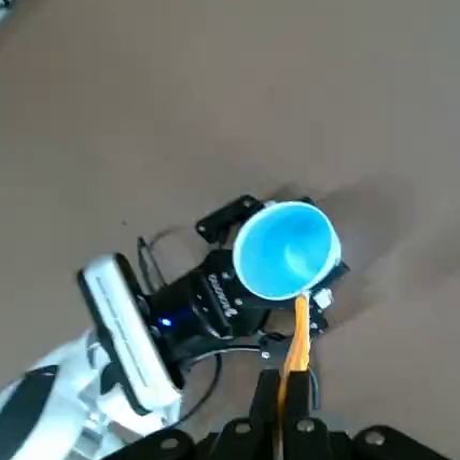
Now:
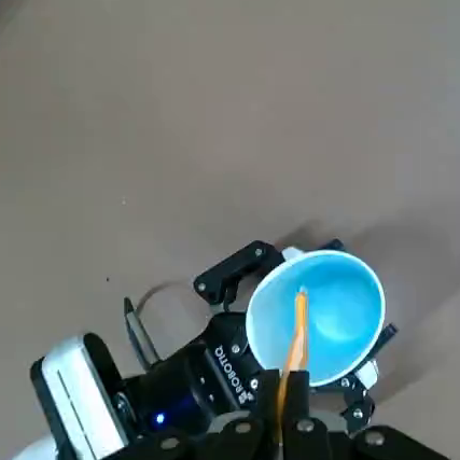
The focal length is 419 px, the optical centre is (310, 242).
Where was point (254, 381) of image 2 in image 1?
[239, 300]
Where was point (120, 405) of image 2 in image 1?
[140, 304]
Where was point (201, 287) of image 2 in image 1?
[202, 228]
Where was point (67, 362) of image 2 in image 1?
[103, 271]
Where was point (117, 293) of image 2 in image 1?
[131, 233]
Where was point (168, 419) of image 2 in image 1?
[173, 323]
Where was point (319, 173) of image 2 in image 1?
[299, 144]
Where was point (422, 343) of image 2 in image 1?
[370, 281]
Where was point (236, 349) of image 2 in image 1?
[226, 276]
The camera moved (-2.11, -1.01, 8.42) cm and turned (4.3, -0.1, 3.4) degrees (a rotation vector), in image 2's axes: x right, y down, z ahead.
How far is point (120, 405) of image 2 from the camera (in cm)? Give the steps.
In image 1: (140, 304)
Lens distortion: small
With the camera's turn undone = (140, 304) rotated by (-4.3, 0.1, -3.4) degrees = (143, 347)
Parallax in y = 347 - 405 = -58 px
Pixels from centre = 347 - 242 = 105 px
Depth = (focal length * move down - pixels from centre * move ahead) / parallax = (419 * (-1.01) - 105 * 8.42) / (-58) = (-423.19 - 884.1) / (-58) = -1307.29 / (-58) = 22.5 cm
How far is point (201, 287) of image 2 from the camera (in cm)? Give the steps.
In image 1: (202, 228)
Lens distortion: small
With the camera's turn undone = (202, 228) rotated by (-4.3, 0.1, -3.4) degrees = (203, 266)
Parallax in y = 266 - 287 = -21 px
Pixels from centre = 266 - 242 = 24 px
Depth = (focal length * move down - pixels from centre * move ahead) / parallax = (419 * (-1.01) - 24 * 8.42) / (-21) = (-423.19 - 202.08) / (-21) = -625.27 / (-21) = 29.8 cm
